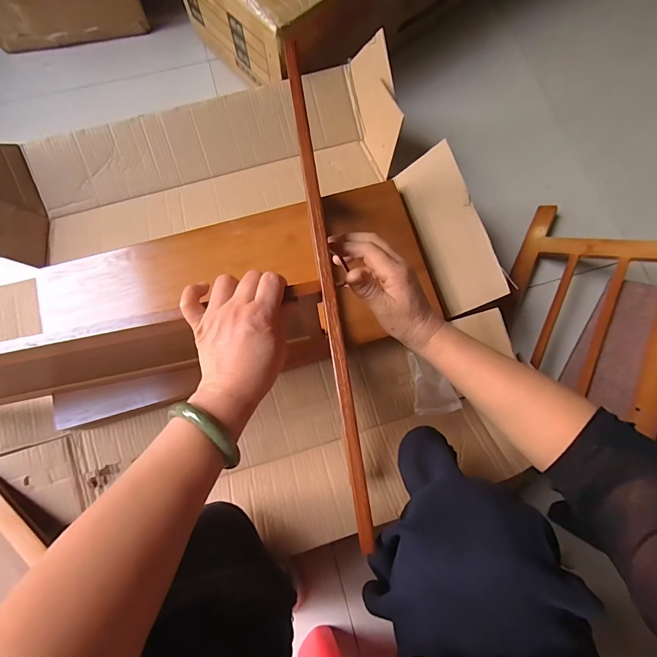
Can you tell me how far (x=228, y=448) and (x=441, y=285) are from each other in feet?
1.712

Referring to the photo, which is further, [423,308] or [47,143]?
[47,143]

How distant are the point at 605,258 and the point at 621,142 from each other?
760 millimetres

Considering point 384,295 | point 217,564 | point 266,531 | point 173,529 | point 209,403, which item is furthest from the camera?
point 266,531

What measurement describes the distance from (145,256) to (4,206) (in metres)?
0.310

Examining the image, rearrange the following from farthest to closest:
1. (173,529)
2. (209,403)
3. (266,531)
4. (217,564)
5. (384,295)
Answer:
1. (266,531)
2. (217,564)
3. (384,295)
4. (209,403)
5. (173,529)

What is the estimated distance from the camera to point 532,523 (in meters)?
0.261

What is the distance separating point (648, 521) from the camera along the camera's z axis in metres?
0.258

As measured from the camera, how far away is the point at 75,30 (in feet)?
3.175

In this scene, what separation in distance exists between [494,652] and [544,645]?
0.029m

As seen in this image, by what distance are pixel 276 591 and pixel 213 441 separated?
36.1 cm

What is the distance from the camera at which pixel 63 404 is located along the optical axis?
60.5cm

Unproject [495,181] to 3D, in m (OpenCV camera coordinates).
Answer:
(0.424, -0.373, 0.945)

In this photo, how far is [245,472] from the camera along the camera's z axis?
62.7 cm

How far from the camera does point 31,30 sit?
3.087 ft

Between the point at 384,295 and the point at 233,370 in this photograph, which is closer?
the point at 233,370

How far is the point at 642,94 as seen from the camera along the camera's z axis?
1.132 m

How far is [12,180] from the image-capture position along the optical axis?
2.353 feet

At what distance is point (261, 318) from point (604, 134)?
1.460m

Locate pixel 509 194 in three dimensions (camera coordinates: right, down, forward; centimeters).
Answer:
(45.2, -33.6, 93.0)

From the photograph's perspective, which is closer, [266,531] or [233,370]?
[233,370]

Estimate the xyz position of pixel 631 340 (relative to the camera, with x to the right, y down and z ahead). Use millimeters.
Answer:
(513, 20, 628)

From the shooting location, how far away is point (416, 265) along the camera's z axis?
2.140 feet
